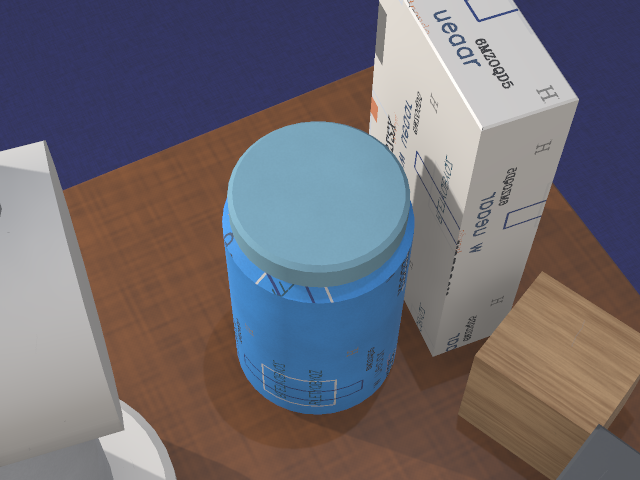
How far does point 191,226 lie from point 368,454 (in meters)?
0.153

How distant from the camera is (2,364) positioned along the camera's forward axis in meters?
0.289

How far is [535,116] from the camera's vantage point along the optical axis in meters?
0.393

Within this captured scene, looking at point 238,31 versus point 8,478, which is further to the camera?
point 238,31

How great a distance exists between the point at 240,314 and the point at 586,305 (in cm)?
15.0

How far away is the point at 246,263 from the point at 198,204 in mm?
159

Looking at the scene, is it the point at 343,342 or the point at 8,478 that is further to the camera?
the point at 343,342

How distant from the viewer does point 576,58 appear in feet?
5.808

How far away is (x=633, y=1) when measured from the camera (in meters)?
1.837

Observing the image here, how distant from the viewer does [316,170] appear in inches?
17.10

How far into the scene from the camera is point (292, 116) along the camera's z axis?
0.616m

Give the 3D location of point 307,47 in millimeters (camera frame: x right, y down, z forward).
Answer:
(-20, -307, 1777)

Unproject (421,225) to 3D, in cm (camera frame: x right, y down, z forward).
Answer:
(4.4, -0.6, 48.8)

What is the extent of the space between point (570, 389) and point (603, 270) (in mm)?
120

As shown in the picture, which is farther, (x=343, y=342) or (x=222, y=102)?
(x=222, y=102)

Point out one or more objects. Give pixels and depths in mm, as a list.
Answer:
- box [468,152]: 406 mm

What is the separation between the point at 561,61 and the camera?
176.7 cm

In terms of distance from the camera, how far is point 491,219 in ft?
1.459
